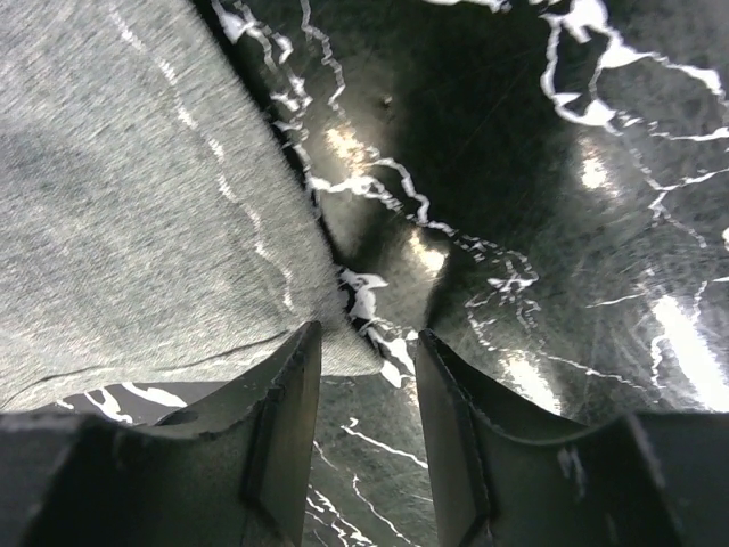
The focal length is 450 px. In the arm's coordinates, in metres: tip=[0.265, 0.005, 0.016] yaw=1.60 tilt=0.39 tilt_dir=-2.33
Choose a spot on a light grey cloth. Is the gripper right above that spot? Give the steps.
Light grey cloth: at (165, 255)
Spot straight below the gripper: (370, 320)
Offset right in the picture: about -0.074 m
Offset up in the picture: about 0.019 m
Picture right, in the arm's axes = (cos(yaw), sin(yaw)) = (cos(1.60), sin(1.60)) = (-0.029, 1.000)
Picture up, in the arm's axes = (-sin(yaw), cos(yaw)) = (-1.000, -0.029)
Move = offset right * picture right + offset up * picture up = -0.074 * (-0.029, 1.000) + 0.019 * (-1.000, -0.029) = (-0.017, -0.075) m
Target = tip + move = (0.265, 0.005) + (-0.017, -0.075) = (0.248, -0.070) m
Distance to move = sqrt((-0.017)^2 + (-0.075)^2) = 0.077 m
Lined up (within 0.02 m)? 0.077 >= 0.02, so no
